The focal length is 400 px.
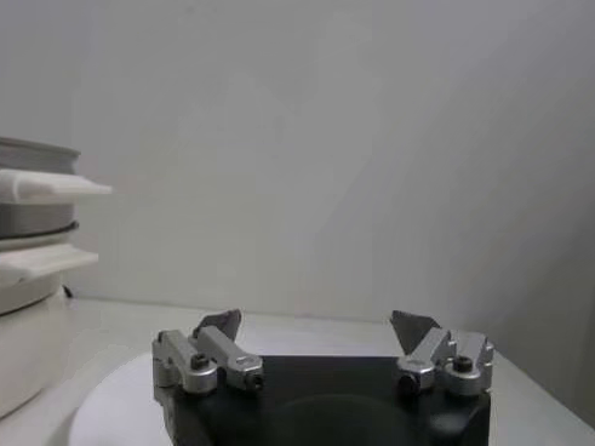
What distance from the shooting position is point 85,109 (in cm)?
61.4

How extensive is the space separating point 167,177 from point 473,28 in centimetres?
51.2

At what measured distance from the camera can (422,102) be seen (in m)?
0.597

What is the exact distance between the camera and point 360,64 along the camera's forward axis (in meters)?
0.592

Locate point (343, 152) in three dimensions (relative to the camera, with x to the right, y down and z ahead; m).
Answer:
(0.070, -0.108, 0.607)

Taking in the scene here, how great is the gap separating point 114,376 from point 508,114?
62.0 cm

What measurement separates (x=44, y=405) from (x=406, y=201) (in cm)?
51.2

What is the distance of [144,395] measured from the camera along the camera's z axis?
329 mm

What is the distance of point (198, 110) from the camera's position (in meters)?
0.606

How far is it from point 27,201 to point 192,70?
38.6 cm

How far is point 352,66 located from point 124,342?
0.491 m

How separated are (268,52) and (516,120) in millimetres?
390

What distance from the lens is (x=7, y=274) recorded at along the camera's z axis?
27.3cm

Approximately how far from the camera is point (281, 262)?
625mm

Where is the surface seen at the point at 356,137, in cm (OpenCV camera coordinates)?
(9.0, -13.0, 60.4)

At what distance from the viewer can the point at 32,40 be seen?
607 mm

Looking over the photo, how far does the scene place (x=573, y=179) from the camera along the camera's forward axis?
2.007ft

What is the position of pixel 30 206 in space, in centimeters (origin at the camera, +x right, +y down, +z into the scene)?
(-20.5, -1.3, 30.4)
